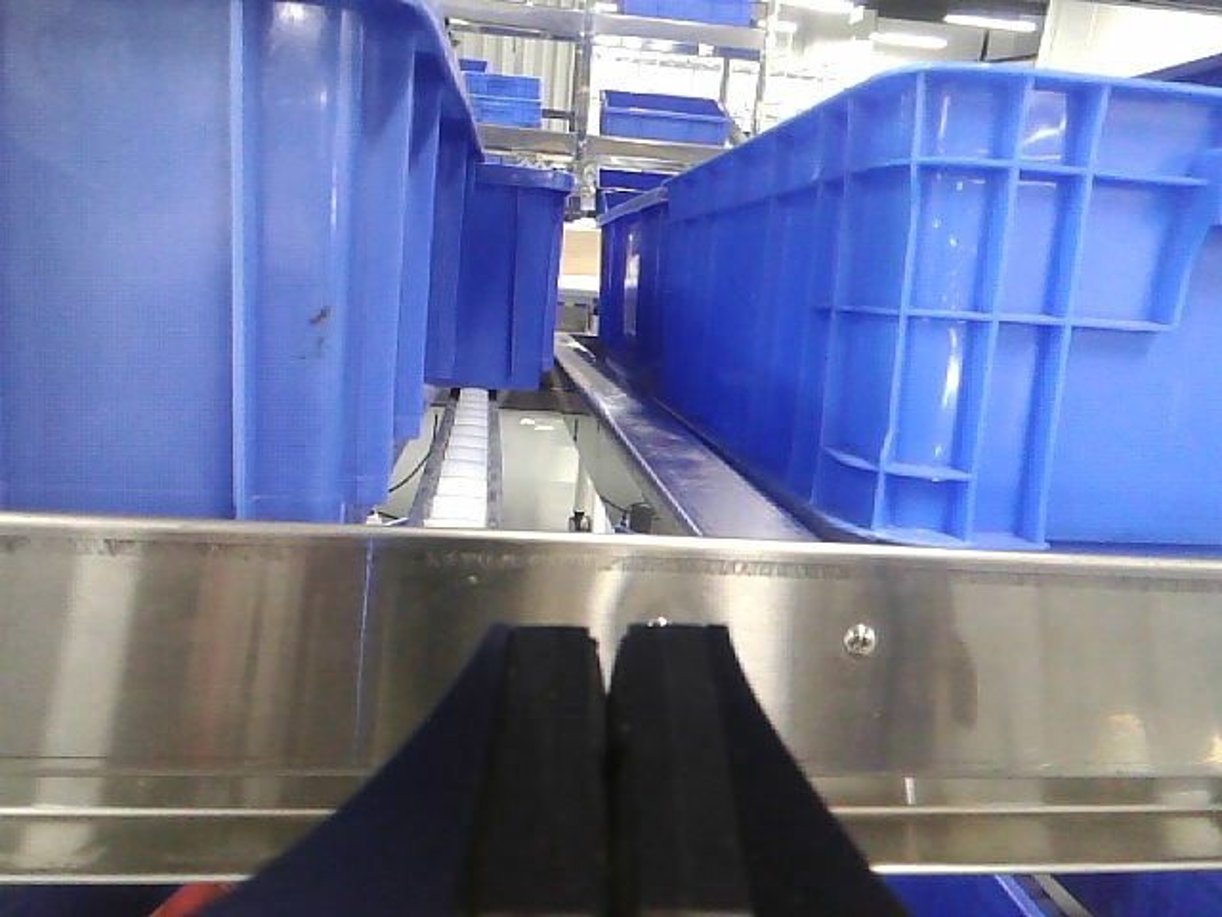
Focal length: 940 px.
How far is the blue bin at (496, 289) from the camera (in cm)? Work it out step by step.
Real span ≈ 18.9 cm
Endpoints: (485, 386), (511, 166)
Span in the image = sqrt((511 - 485)^2 + (386 - 166)^2) = 222 px
Distance from the camera = focal length * real span / span in the image = 940 * 18.9 / 222 = 80.0 cm
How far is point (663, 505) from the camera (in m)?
0.401
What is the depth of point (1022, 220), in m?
0.313
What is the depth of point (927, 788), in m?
0.272
